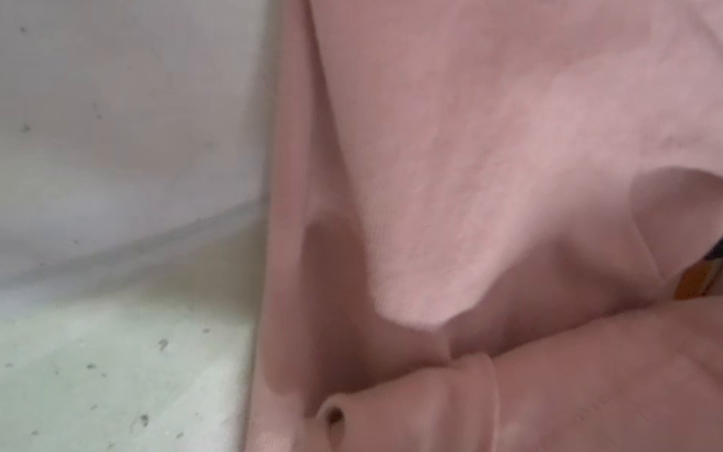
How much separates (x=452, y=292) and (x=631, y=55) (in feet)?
0.172

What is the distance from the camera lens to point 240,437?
123 mm

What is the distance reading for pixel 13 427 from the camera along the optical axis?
0.099 m

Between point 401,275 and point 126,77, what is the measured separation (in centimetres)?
5.7

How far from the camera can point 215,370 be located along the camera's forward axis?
0.370 ft

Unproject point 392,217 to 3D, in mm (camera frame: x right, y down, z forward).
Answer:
(5, -2, 90)

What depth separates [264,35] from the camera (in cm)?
8.8

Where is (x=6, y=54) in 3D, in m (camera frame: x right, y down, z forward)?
(-0.053, -0.024, 0.076)

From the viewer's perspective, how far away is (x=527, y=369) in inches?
4.57

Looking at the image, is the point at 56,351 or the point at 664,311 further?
the point at 664,311

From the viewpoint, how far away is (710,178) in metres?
0.121

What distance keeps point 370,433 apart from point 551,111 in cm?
6.4

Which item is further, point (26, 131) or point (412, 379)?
point (412, 379)

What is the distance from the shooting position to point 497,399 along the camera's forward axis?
0.107 metres

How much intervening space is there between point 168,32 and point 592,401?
0.113 m

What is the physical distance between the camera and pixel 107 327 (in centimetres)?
9.9

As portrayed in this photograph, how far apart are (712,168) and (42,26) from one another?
0.134 m

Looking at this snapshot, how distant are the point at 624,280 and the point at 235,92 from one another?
3.99 inches

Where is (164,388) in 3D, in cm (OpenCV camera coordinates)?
(-4.2, 3.2, 10.9)

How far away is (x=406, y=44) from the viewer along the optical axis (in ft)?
0.262

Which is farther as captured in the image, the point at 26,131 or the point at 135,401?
the point at 135,401
